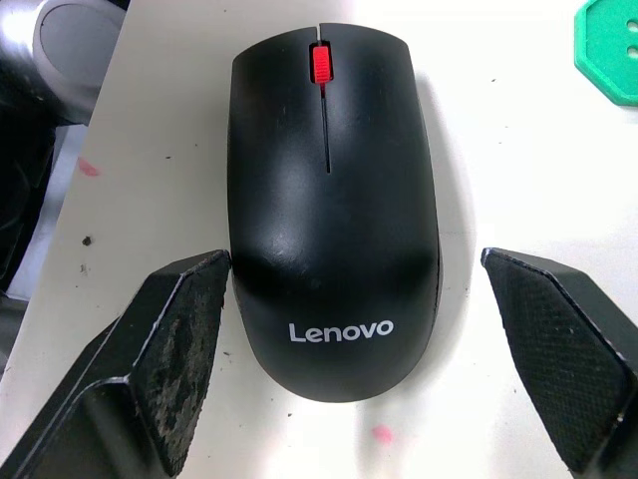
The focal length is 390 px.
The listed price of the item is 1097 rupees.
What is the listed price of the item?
The listed price is 1097 rupees.
Need the closer of point <292, 374> and point <77, 166> to the camera.
point <292, 374>
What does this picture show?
It shows a computer mouse lying on a pale surface between the two dark fingers of a gripper.
depth of point <189, 100>
(Unit: centimetres) A rough figure will do.
14 centimetres
What is the depth value of point <449, 161>, in centimetres? A rough figure will do.
13 centimetres
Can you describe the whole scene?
A computer mouse rests on a whitish surface marked with a few dark specks and pinkish smudges. Two dark gripper fingers reach in from the lower left and lower right. Part of a flat piece with holes shows at the top right, and some grey and black equipment is visible along the left edge.
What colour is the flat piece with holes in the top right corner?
The flat piece with holes is green.
Can you tell me whether the mouse cover @ <333, 289> or point <616, 19> is closer to the camera?
the mouse cover @ <333, 289>
